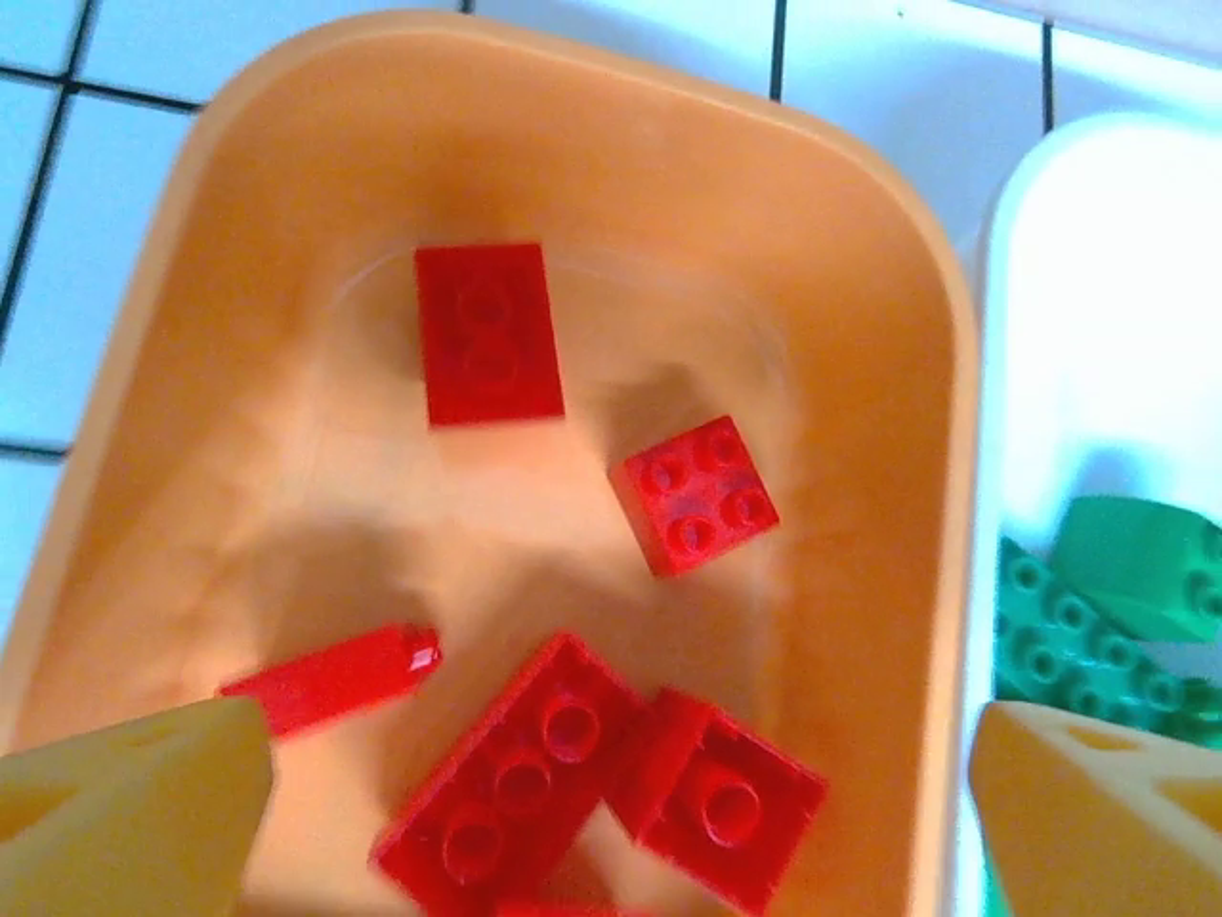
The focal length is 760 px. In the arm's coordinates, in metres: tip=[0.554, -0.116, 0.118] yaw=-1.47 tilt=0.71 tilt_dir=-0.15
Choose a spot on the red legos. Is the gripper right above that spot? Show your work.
Red legos: at (493, 329)
Spot straight below the gripper: (541, 689)
Error right in the image ≈ -0.015 m
Error up in the image ≈ 0.085 m
Image right, in the arm's axes = (cos(yaw), sin(yaw)) = (cos(-1.47), sin(-1.47)) = (0.101, -0.995)
Image up, in the arm's axes = (-sin(yaw), cos(yaw)) = (0.995, 0.101)
Move = error right * image right + error up * image up = -0.015 * (0.101, -0.995) + 0.085 * (0.995, 0.101) = (0.083, 0.024) m
New position = tip + move = (0.554, -0.116) + (0.083, 0.024) = (0.637, -0.092) m
Distance to move = sqrt(0.083^2 + 0.024^2) = 0.086 m
Lined up (within 0.02 m)? 0.086 >= 0.02, so no
